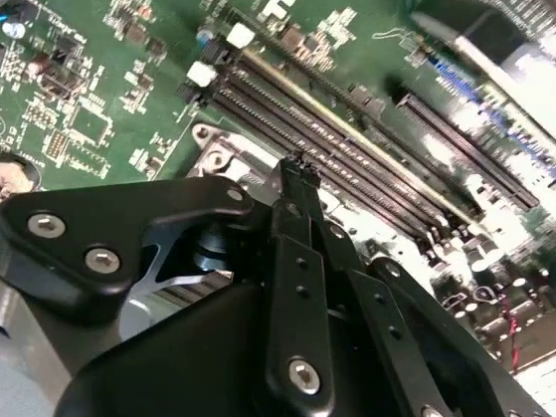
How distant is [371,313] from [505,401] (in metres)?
0.032

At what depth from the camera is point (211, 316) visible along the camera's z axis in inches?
2.95

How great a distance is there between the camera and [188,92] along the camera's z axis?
0.501 feet

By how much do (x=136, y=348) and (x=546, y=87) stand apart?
0.355ft

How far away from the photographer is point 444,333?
99mm

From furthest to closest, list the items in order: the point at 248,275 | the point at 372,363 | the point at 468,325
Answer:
the point at 468,325
the point at 248,275
the point at 372,363

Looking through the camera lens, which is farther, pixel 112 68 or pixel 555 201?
pixel 555 201

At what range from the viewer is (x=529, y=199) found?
18.7cm

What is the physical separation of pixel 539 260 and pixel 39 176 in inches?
10.78

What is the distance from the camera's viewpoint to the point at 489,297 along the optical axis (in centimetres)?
21.4

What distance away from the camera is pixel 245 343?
0.073 metres

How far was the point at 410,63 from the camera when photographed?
0.534ft

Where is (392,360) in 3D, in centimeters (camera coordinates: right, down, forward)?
(2.1, 2.9, 7.4)

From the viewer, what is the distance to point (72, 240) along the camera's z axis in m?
0.072

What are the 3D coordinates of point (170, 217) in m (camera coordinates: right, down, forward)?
(-0.025, 0.002, 0.091)

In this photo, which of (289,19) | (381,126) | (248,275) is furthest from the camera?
(381,126)

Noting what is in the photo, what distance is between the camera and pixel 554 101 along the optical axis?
0.099 m

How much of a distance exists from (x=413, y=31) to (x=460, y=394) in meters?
0.130

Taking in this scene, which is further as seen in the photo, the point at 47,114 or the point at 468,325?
the point at 468,325

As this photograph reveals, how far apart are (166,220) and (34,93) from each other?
0.132 meters

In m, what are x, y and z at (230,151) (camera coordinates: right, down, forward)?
(-0.022, -0.026, 0.182)

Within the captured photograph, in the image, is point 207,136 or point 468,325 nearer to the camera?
point 207,136

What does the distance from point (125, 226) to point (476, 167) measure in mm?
158
